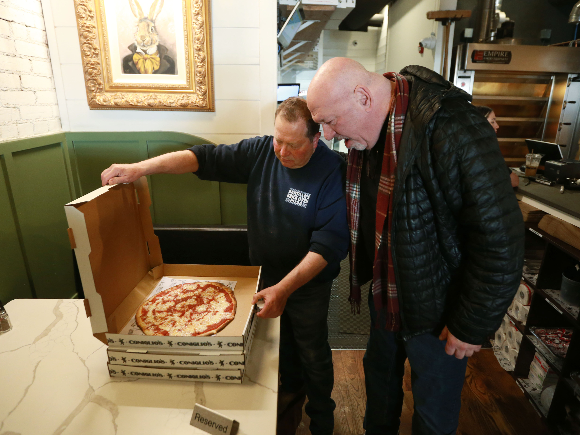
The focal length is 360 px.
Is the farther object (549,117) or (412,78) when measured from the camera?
(549,117)

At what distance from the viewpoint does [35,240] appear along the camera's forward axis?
1.96 metres

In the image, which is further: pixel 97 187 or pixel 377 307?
pixel 97 187

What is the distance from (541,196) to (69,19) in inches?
116

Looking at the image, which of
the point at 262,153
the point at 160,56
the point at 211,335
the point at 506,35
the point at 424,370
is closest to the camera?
the point at 211,335

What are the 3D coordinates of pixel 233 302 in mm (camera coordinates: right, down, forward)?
(-177, 265, 1132)

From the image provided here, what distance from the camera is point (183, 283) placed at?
1.26 m

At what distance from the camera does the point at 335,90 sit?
1096 millimetres

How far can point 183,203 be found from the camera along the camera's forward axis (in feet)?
8.02

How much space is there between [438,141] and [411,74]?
0.29m

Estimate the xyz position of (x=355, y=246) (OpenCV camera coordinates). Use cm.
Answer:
(25, 11, 137)

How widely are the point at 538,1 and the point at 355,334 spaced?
5.09 metres

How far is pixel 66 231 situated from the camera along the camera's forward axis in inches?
88.0

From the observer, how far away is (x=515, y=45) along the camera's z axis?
4.18 meters

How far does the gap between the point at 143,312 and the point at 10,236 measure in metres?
1.17

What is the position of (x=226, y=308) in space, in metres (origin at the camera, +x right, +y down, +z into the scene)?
(-0.20, 0.28, 1.11)

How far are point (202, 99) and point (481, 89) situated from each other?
3712 mm

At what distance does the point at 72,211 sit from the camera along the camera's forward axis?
85 centimetres

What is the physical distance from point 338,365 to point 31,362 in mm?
1677

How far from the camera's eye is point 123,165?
1.21 meters

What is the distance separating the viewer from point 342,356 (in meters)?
2.33

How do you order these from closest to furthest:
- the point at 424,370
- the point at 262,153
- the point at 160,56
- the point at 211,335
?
1. the point at 211,335
2. the point at 424,370
3. the point at 262,153
4. the point at 160,56
